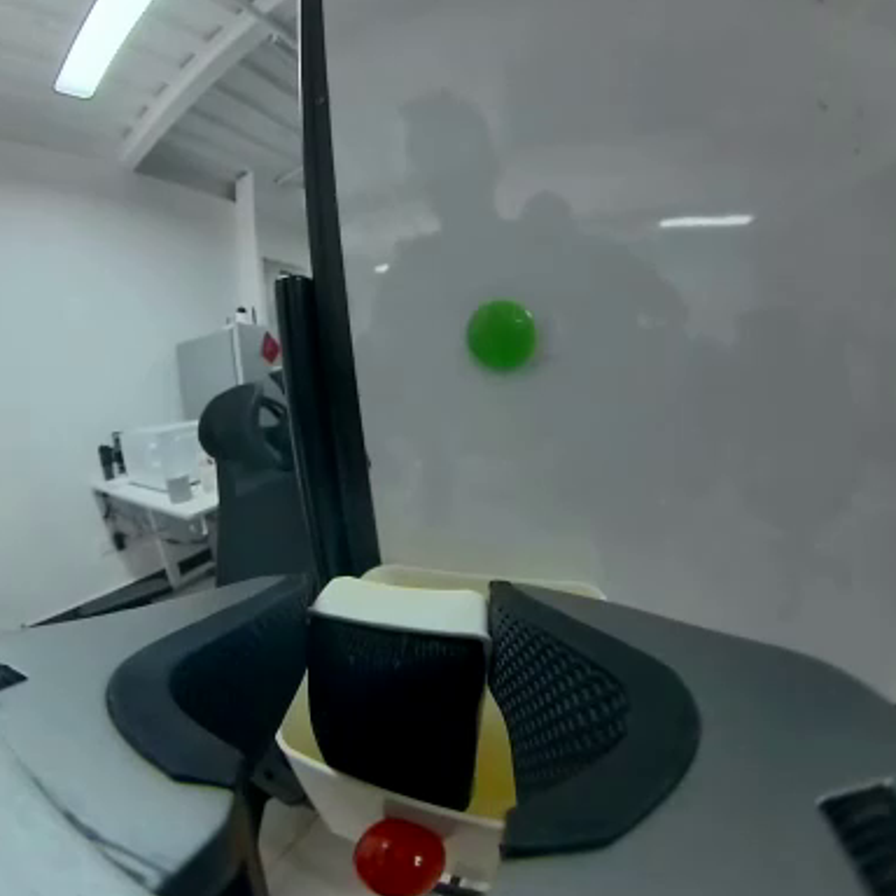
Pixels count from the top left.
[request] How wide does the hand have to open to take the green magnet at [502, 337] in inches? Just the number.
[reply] 1.3
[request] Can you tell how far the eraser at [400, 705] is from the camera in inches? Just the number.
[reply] 3.1
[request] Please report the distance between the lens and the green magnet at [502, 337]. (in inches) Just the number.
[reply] 6.3
